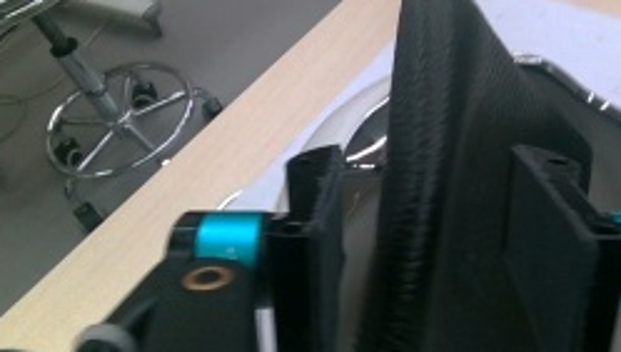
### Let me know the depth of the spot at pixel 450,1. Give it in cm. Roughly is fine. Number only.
12

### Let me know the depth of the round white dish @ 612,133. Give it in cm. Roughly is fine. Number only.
17

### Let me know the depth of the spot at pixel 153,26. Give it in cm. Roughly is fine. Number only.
152

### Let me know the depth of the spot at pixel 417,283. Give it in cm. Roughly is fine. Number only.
10

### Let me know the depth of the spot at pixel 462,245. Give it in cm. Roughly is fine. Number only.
11

